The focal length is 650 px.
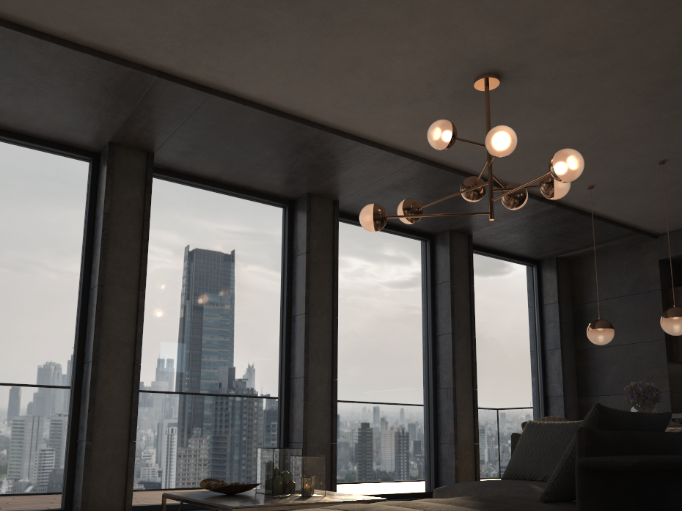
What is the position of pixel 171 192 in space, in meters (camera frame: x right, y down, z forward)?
(-1.53, -0.57, 5.91)

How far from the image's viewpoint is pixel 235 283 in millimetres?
6065

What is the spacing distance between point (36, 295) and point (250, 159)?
2.07 metres

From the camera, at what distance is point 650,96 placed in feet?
15.7

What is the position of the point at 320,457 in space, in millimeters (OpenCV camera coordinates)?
(-112, 1132, 3537)

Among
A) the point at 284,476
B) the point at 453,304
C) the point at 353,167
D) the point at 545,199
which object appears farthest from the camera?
the point at 453,304

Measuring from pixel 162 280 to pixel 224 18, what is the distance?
2506mm

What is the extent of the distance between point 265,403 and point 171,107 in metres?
2.75

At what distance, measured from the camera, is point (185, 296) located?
5.75 metres

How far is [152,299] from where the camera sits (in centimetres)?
557

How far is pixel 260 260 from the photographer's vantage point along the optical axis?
6.28 meters

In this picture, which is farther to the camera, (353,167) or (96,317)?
(353,167)

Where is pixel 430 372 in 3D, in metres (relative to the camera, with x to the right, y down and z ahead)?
(1.00, 1.31, 7.22)

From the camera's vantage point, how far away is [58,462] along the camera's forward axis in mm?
4820

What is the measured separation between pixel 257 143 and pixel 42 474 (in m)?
3.09

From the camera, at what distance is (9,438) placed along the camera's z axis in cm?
467

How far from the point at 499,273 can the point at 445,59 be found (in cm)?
441

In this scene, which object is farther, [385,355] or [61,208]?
[385,355]

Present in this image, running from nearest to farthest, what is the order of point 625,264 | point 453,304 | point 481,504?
point 481,504 < point 453,304 < point 625,264

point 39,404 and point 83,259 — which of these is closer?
point 39,404

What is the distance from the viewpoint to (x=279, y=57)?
14.2 ft

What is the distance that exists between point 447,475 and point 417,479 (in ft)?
1.07

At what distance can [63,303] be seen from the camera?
513cm
